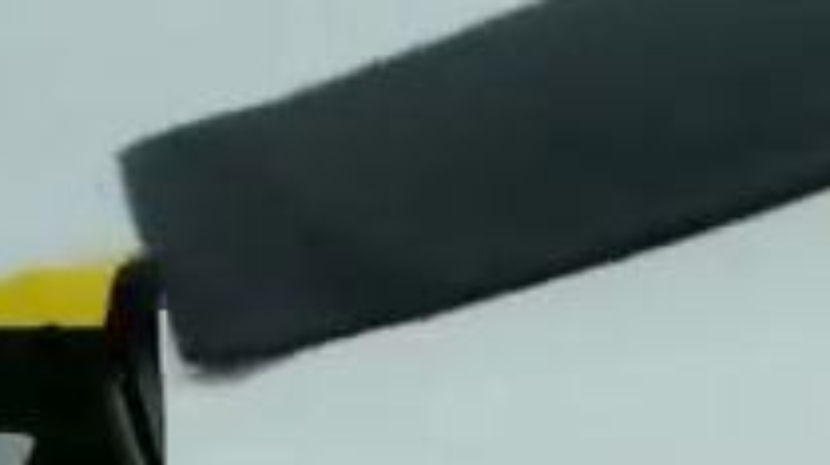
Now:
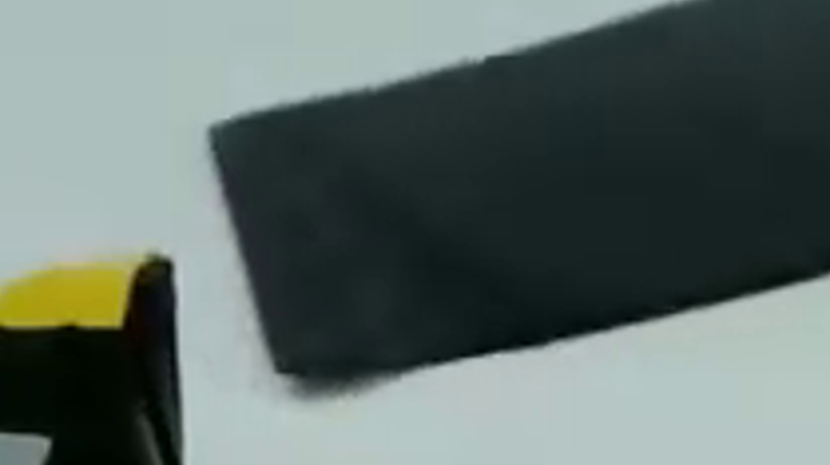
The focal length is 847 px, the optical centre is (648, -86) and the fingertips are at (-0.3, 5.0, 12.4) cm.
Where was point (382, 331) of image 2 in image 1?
[282, 317]
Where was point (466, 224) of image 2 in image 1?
[354, 217]
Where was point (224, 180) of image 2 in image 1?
[131, 197]
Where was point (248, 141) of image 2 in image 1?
[156, 158]
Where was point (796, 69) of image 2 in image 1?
[657, 51]
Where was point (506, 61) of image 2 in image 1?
[396, 63]
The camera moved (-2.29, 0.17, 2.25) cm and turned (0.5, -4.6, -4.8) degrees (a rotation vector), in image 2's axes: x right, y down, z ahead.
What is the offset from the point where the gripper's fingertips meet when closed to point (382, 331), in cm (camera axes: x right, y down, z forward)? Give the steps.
Match in image 1: (282, 317)
Lens distortion: too large to triangulate
Depth ≈ 15.8 cm
Right of the camera ≈ -5.7 cm
Down from the camera ≈ 8.9 cm
Offset = (right, down, depth) − fingertips = (-5.7, 8.9, 15.8) − (-0.3, 5.0, 12.4) = (-5.4, 3.9, 3.4) cm
If I closed now, would that point be between the fingertips? no
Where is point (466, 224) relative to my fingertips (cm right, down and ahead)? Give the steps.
Match in image 1: (354, 217)
Lens distortion: too large to triangulate
Depth ≈ 18.7 cm
Right of the camera ≈ -4.3 cm
Down from the camera ≈ 7.3 cm
Offset = (right, down, depth) − fingertips = (-4.3, 7.3, 18.7) − (-0.3, 5.0, 12.4) = (-4.0, 2.3, 6.3) cm
If I closed now, would that point be between the fingertips? no
